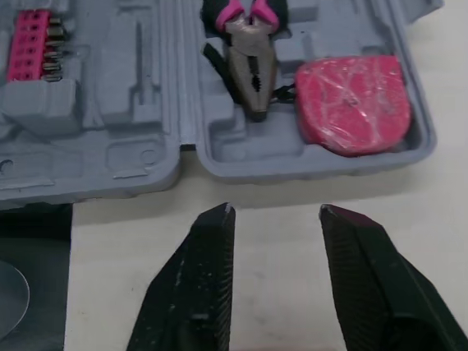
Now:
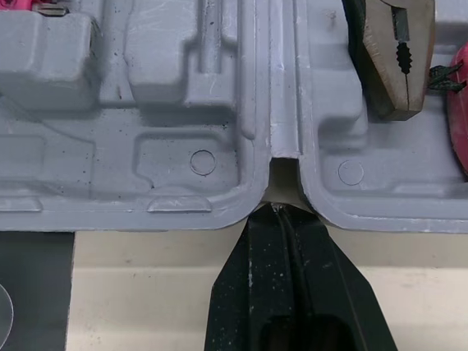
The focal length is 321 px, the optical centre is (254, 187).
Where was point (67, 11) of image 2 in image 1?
[61, 78]
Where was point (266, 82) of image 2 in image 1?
[176, 105]
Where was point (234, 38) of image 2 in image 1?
[158, 83]
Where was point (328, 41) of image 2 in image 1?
[213, 79]
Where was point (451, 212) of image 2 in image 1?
[286, 164]
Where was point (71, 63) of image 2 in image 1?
[65, 107]
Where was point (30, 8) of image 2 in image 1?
[40, 78]
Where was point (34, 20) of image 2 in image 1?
[42, 84]
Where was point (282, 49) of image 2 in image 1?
[184, 87]
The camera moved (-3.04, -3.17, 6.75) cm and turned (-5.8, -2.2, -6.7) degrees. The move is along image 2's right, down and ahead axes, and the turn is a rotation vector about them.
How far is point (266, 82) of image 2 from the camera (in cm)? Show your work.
In image 1: (176, 105)
Lens distortion: small
With the camera's turn undone = (176, 105) rotated by (5.8, 2.2, 6.7) degrees = (199, 62)
Shift in x = 199 - 266 = -67 px
Pixels from centre = 199 - 254 = -55 px
Depth = (focal length * move right - pixels from centre * move ahead) / shift = (321 * (-3.04) - (-55) * 6.75) / (-67) = (-975.84 - (-371.25)) / (-67) = -604.59 / (-67) = 9.0 cm
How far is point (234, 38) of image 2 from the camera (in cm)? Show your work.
In image 1: (158, 83)
Lens distortion: small
With the camera's turn undone = (158, 83) rotated by (5.8, 2.2, 6.7) degrees = (183, 37)
Shift in x = 183 - 234 = -51 px
Pixels from centre = 183 - 254 = -71 px
Depth = (focal length * move right - pixels from centre * move ahead) / shift = (321 * (-3.04) - (-71) * 6.75) / (-51) = (-975.84 - (-479.25)) / (-51) = -496.59 / (-51) = 9.7 cm
